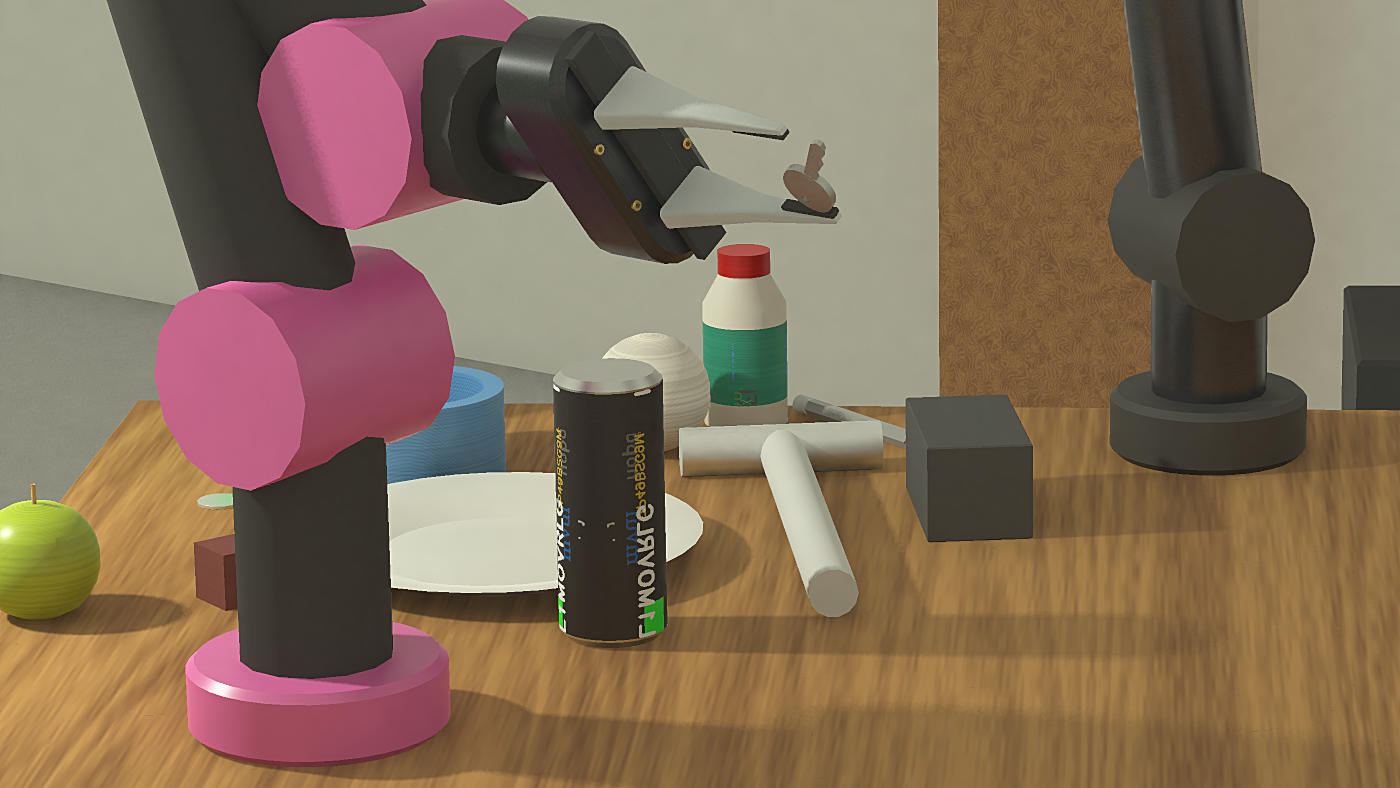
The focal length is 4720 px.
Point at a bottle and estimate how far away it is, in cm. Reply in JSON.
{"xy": [745, 340], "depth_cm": 265.2}
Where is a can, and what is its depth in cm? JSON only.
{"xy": [610, 502], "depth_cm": 227.1}
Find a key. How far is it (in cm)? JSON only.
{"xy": [809, 180], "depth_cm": 194.0}
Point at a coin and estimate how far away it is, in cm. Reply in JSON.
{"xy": [216, 501], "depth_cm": 254.2}
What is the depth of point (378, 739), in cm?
213.8
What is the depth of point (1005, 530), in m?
2.455
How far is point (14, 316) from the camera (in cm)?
673.6
